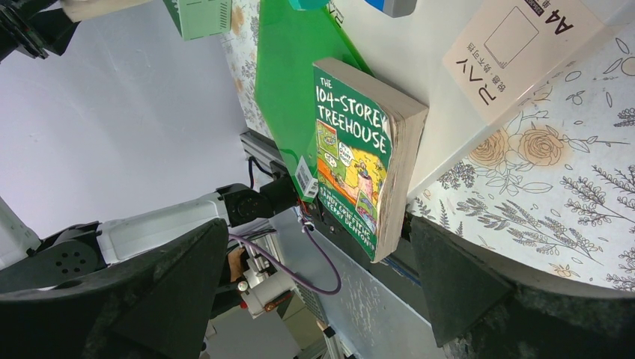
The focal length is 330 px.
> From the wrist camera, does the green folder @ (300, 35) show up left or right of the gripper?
I'd say left.
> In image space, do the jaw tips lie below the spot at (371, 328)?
No.
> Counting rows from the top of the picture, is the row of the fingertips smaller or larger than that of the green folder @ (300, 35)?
The row number is larger for the fingertips.
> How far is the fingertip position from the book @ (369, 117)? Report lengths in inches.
Roughly 6.3 inches.
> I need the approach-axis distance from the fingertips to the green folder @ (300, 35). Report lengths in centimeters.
The green folder @ (300, 35) is 31.4 centimeters ahead.
